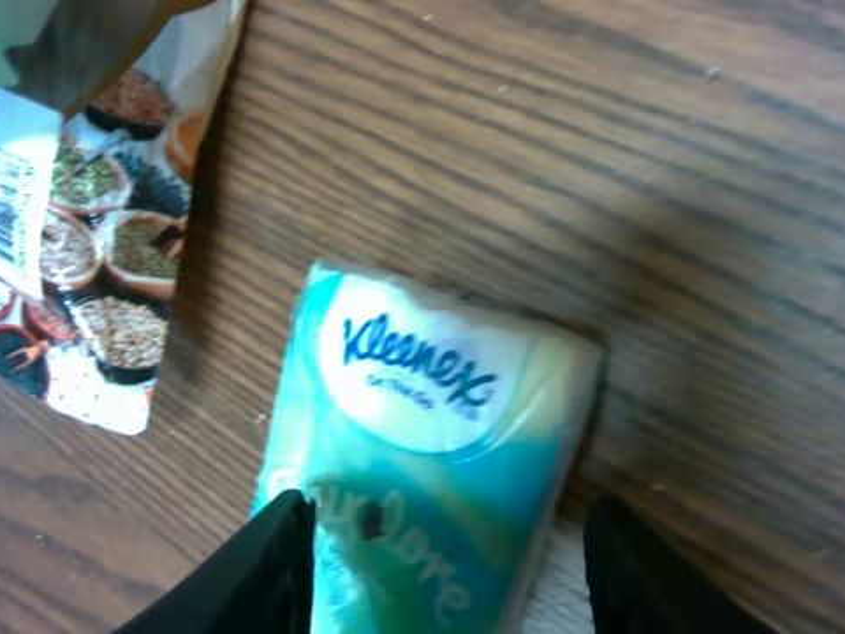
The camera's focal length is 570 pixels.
Input: Could you say whether the barcode or the packet located at [437, 388] is closer to the end effector tips?
Output: The packet
